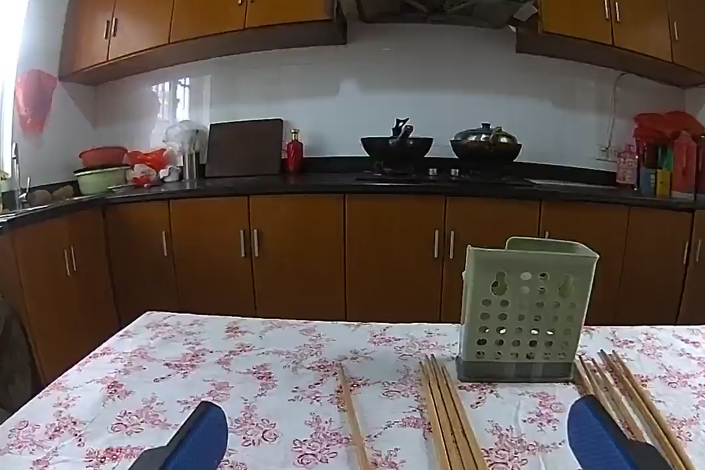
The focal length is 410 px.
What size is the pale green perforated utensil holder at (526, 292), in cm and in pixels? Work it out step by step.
Physical size ≈ 15.2 cm
Edge pixels: (521, 380), (533, 237)
Size in the image = sqrt((533 - 521)^2 + (380 - 237)^2) = 144 px
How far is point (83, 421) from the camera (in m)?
0.282
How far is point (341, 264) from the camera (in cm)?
156.0
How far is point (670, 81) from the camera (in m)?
1.769
